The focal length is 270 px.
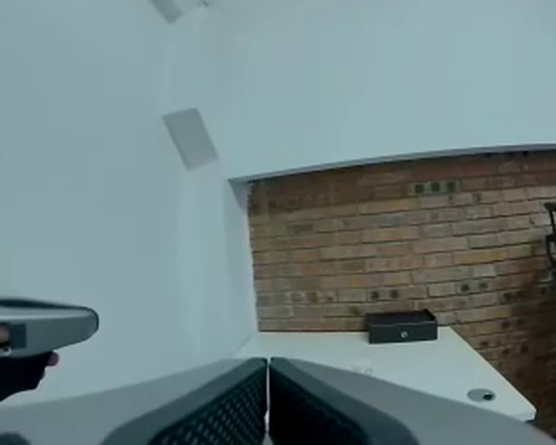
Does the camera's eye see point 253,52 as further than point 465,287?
Yes

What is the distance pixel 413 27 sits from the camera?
914 mm

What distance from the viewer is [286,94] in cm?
102.3

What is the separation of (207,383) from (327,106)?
1.047 metres

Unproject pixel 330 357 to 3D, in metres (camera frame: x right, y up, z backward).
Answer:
(0.174, -0.441, -0.815)

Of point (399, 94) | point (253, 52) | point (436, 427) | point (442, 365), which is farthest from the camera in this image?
point (253, 52)

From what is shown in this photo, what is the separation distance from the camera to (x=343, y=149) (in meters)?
0.958

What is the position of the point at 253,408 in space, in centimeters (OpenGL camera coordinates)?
(-0.9, -7.4, -9.4)

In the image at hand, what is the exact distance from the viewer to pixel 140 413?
0.205ft

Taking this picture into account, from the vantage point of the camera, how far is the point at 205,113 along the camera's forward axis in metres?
0.962

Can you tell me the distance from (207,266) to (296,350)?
0.454 meters

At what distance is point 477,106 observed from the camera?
839mm

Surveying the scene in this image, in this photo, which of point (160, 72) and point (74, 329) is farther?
point (160, 72)

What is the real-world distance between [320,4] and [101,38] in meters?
0.906

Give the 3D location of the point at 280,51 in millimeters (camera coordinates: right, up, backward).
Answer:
(13, 726, -1042)

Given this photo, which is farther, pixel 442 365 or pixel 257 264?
pixel 257 264

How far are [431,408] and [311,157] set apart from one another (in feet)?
3.184

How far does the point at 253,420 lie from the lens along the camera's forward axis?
0.093 metres

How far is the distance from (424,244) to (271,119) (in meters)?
0.780

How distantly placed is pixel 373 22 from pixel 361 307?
3.883 ft

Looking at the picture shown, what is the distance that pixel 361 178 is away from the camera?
1.081m

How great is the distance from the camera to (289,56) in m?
1.030

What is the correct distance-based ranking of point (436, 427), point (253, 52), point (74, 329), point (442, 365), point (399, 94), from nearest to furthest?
point (436, 427), point (74, 329), point (442, 365), point (399, 94), point (253, 52)
